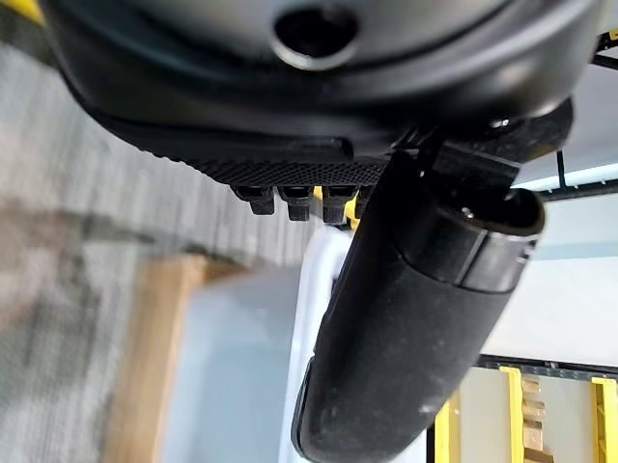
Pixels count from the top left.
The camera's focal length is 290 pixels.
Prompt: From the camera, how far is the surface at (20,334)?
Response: about 18.1 inches

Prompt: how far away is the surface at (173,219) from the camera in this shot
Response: about 26.5 inches

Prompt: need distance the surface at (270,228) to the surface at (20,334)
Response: about 24.2 inches

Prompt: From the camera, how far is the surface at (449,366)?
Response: about 2.5 inches

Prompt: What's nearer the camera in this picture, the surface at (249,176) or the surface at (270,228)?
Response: the surface at (249,176)

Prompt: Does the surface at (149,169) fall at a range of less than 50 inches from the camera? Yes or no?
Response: yes

